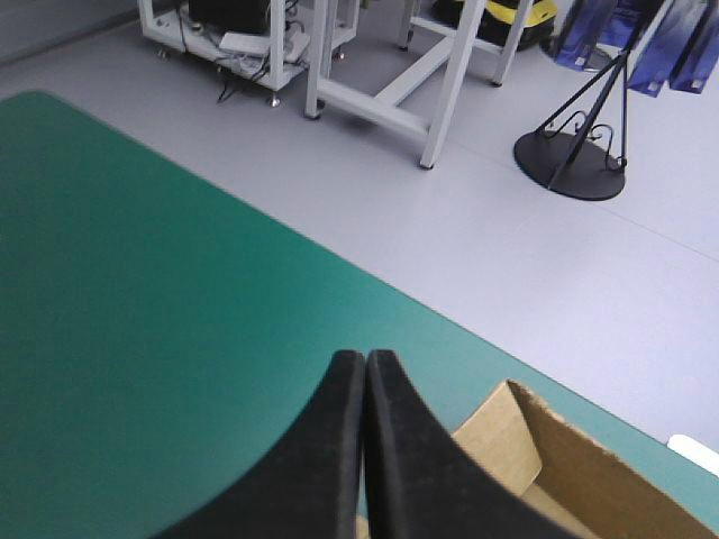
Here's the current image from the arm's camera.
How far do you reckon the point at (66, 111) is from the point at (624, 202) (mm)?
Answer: 2022 mm
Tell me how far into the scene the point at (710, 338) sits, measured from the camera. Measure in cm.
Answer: 177.6 cm
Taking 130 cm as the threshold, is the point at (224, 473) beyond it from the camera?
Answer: no
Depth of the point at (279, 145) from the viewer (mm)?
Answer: 2145 mm
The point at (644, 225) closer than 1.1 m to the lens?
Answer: no
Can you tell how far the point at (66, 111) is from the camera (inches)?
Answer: 35.1 in
